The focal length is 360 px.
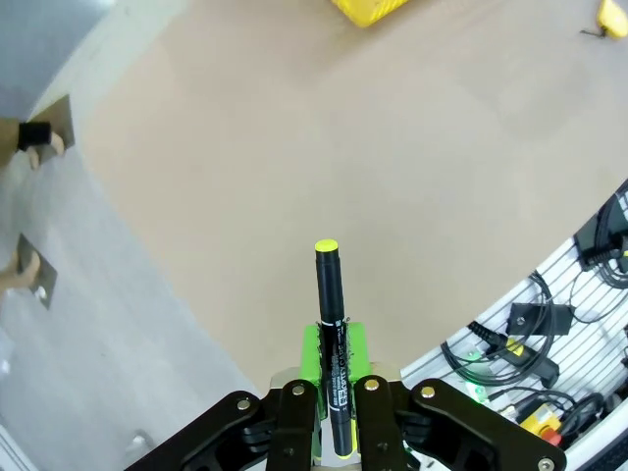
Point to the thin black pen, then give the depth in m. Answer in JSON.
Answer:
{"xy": [331, 335], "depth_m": 0.132}

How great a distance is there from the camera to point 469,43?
382 millimetres

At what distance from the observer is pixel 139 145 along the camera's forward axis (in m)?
0.461

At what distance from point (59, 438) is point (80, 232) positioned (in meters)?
1.793

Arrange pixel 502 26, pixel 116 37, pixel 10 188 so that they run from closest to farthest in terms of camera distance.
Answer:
pixel 502 26, pixel 116 37, pixel 10 188

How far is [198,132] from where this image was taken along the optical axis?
44.7cm

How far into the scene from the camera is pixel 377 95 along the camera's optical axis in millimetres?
411

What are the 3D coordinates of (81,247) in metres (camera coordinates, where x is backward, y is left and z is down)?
(-1.524, 1.159, 0.047)

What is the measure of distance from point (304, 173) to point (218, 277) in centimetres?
18.6

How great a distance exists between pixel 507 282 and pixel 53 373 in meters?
2.482

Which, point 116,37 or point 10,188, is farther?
point 10,188

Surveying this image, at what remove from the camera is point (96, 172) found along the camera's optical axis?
47.8 cm

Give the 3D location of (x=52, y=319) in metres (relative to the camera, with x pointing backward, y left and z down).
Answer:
(-1.648, 1.525, 0.475)

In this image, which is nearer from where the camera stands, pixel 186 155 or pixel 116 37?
pixel 186 155

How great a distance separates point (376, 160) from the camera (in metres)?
0.426

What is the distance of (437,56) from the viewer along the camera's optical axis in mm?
392

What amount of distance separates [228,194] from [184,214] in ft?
0.233

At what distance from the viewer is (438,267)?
438 millimetres

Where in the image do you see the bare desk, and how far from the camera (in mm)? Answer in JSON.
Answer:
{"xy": [295, 147], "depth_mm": 436}
